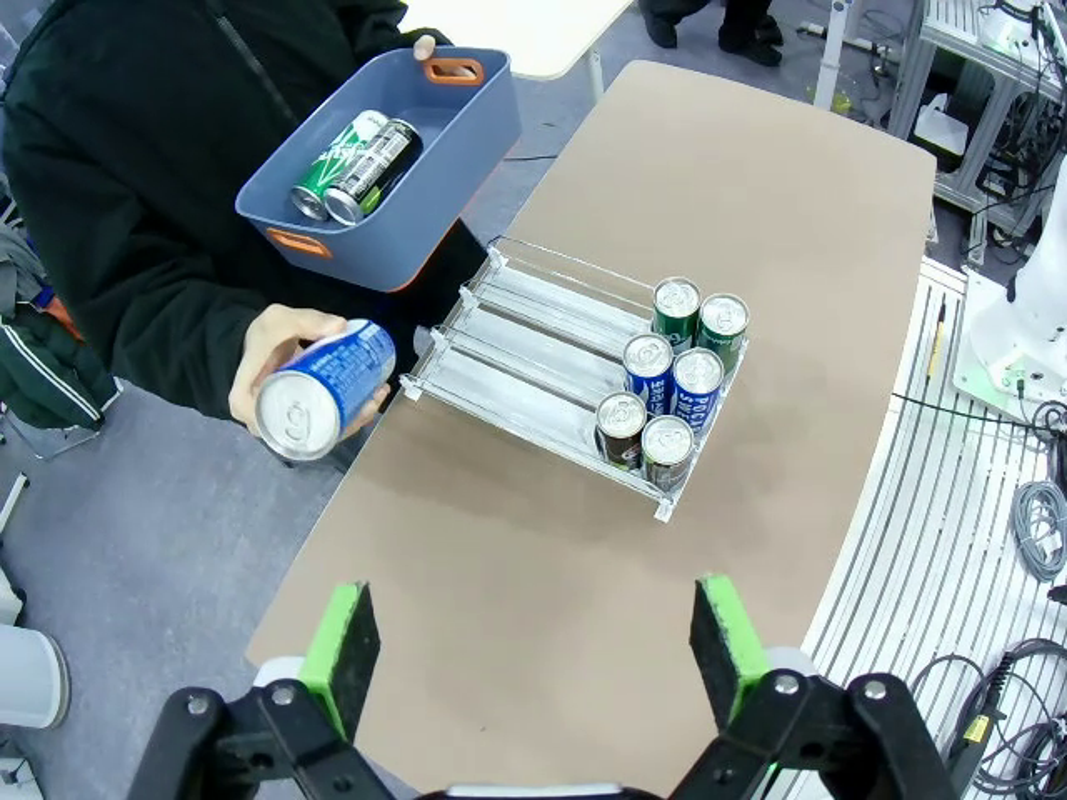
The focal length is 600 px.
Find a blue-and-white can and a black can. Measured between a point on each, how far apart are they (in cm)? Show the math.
Blue-and-white can: pixel (646, 354), depth: about 60.3 cm
Black can: pixel (394, 149), depth: about 56.7 cm
Offset in the image plane: about 33.3 cm
Depth offset = 60.3 - 56.7 = 3.6 cm
Straight-line distance = sqrt(offset in the image plane^2 + depth offset^2) = sqrt(33.3^2 + 3.6^2) = 33.5 cm
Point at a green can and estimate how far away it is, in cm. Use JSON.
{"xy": [724, 312], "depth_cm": 60.5}
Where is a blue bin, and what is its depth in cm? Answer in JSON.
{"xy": [464, 117], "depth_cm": 52.8}
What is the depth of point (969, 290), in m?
0.840
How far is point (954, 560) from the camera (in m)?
0.699
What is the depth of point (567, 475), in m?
0.713
